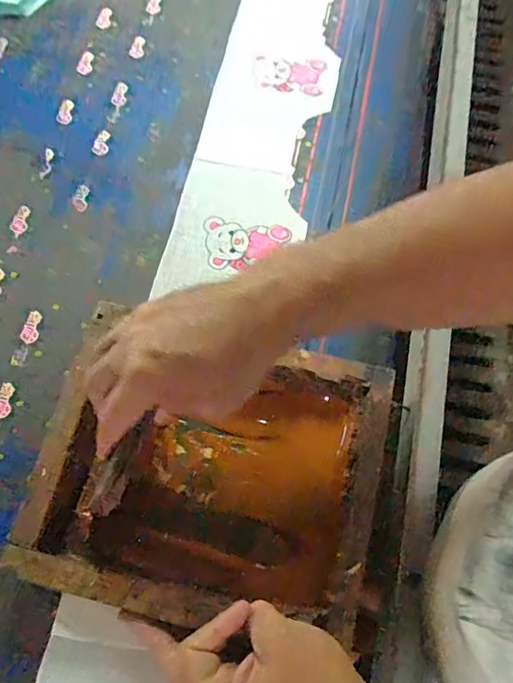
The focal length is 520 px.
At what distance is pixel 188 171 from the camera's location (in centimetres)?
60.5

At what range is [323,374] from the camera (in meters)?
0.439

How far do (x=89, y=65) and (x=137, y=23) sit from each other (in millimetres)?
91

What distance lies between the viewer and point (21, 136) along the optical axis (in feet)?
2.040

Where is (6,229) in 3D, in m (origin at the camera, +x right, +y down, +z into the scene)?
(-0.251, -0.103, 0.559)

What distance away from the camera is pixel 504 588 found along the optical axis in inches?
11.44

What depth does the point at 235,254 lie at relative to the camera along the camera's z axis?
1.802ft

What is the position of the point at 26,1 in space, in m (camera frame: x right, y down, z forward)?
(-0.272, -0.388, 0.715)

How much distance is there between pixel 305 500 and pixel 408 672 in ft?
0.504

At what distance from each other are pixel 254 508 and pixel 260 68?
1.700 ft

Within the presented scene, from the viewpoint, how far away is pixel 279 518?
421mm

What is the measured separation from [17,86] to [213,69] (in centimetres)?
22.3

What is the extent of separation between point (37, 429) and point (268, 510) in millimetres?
216

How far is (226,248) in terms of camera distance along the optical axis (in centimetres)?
55.3

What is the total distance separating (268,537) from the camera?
1.354 feet

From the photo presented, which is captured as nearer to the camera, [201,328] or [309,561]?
[201,328]

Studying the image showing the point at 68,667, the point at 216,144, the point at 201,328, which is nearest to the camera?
the point at 201,328

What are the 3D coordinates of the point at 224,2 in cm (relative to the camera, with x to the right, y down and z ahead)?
(-4.0, -40.1, 74.0)

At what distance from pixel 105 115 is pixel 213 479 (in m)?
0.435

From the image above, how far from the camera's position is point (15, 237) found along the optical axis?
0.555m

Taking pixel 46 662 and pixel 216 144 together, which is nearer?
pixel 46 662

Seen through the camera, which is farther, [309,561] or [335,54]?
[335,54]

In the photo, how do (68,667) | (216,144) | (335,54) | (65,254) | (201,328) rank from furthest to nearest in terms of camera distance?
(335,54), (216,144), (65,254), (68,667), (201,328)
